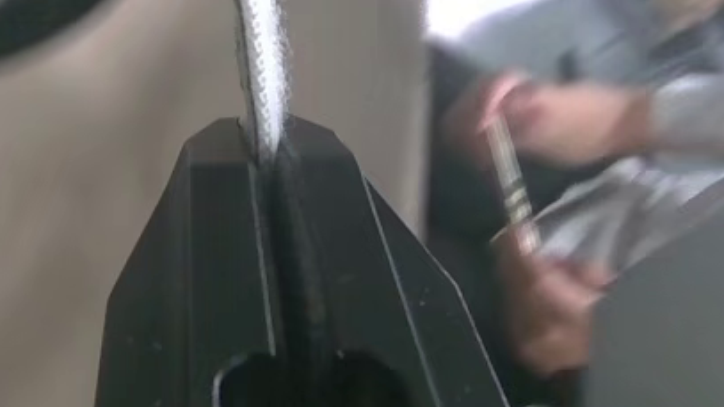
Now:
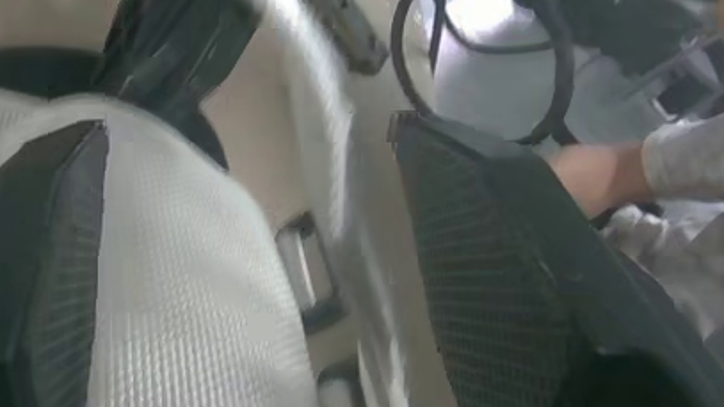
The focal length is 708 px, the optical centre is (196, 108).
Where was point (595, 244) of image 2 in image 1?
on the gripper
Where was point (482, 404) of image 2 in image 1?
on the gripper
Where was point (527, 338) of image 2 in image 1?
on the gripper
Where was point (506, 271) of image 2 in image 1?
on the gripper
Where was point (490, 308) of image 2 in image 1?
on the gripper
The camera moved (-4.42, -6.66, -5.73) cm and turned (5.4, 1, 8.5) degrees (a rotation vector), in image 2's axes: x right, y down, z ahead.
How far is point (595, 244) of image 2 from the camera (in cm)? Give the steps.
Same point in image 1: it moves with the camera, so can't triangulate
Estimated depth: about 6.5 cm
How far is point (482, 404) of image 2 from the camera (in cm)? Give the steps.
Same point in image 1: it moves with the camera, so can't triangulate
Estimated depth: about 7.2 cm
